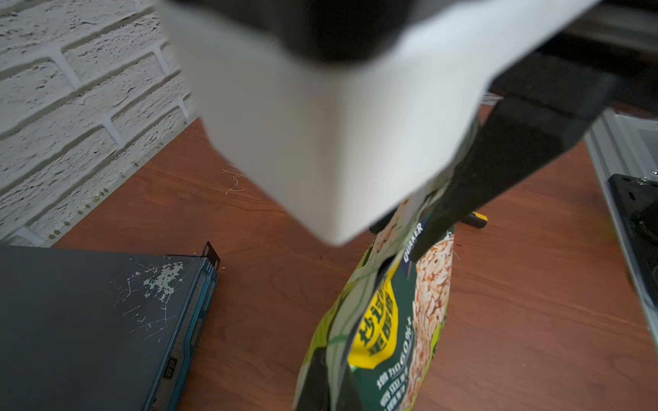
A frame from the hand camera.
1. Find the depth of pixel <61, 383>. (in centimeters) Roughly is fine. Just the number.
21
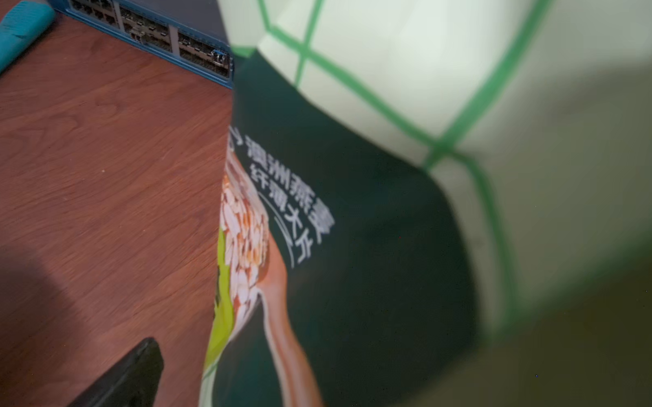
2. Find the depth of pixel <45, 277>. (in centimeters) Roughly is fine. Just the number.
15
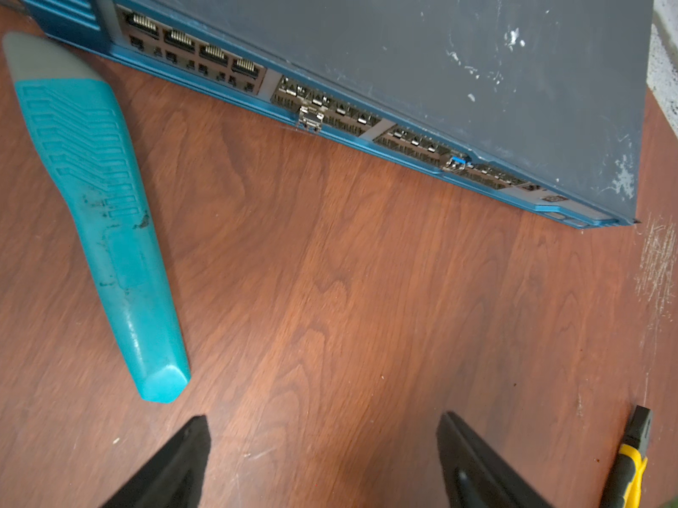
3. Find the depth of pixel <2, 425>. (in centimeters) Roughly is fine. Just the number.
11
